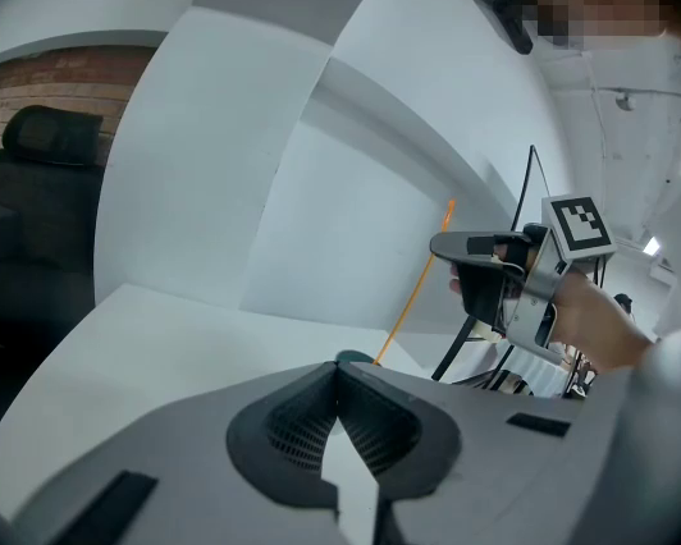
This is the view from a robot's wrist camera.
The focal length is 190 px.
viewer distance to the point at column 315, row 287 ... 721 millimetres.
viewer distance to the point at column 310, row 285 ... 711 millimetres.
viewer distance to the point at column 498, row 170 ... 704 millimetres.
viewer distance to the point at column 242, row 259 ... 417 millimetres.
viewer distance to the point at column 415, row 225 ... 803 millimetres.
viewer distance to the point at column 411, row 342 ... 1087 millimetres.
